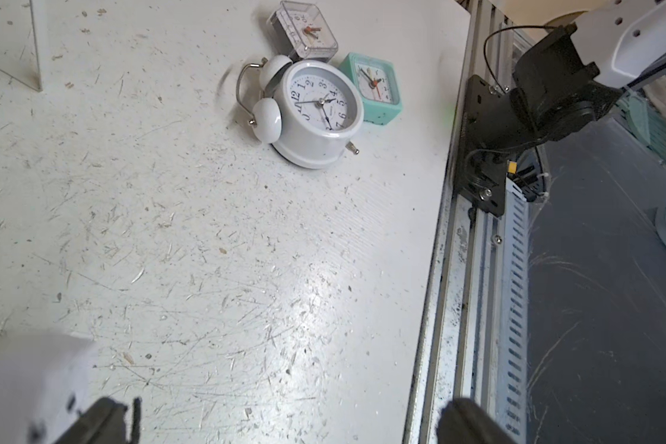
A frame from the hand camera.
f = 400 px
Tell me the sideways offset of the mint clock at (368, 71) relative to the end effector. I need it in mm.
89 mm right.
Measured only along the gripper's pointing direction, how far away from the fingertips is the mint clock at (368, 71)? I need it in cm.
About 37.1 cm.
